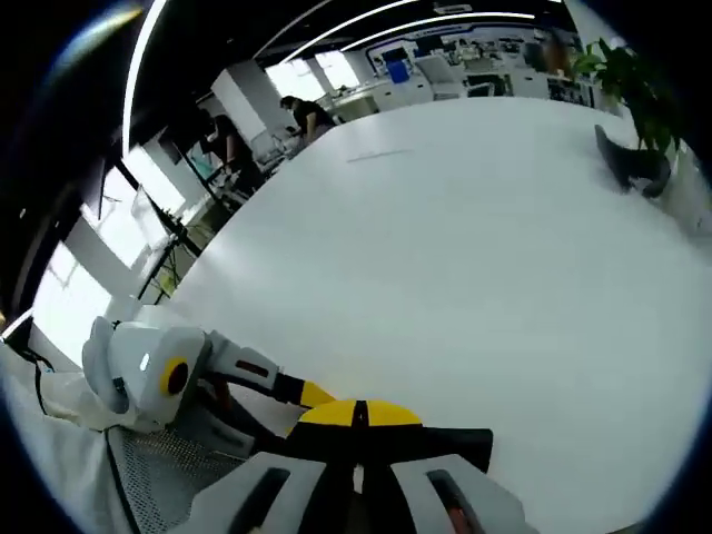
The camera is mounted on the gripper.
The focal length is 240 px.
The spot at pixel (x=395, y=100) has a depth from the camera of 188.1 cm.
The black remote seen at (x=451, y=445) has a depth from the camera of 11.6 cm.
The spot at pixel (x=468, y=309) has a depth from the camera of 19.9 cm.
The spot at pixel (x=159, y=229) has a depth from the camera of 59.0 cm.
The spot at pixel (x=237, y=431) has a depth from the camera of 13.6 cm.
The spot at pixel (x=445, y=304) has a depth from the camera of 21.4 cm.
